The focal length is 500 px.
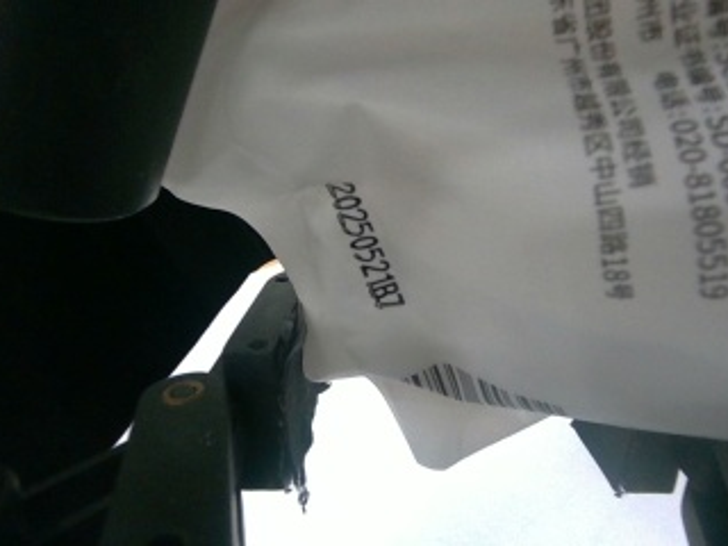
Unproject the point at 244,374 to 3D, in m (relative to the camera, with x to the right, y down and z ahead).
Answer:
(-0.018, 0.016, 0.078)

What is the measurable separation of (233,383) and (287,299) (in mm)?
21

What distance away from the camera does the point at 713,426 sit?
56 mm

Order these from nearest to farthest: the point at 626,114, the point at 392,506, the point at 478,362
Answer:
the point at 626,114
the point at 478,362
the point at 392,506

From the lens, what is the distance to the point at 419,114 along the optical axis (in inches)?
2.41

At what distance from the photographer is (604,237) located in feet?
0.173

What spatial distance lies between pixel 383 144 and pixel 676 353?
0.043m

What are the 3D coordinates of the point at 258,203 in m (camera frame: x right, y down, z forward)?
(-0.017, -0.011, 0.080)

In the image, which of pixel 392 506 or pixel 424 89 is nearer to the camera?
pixel 424 89

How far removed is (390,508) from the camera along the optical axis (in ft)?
0.732

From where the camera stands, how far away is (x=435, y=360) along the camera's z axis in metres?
0.076

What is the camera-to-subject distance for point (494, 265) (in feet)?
0.200

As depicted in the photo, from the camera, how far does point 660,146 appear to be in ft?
0.161

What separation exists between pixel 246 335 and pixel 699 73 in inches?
2.85

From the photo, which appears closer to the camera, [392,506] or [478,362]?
[478,362]

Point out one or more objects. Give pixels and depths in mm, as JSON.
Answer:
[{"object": "thin white plastic packet", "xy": [549, 205], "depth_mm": 55}]

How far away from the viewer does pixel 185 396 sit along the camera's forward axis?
0.072 m

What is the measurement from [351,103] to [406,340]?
0.036 metres
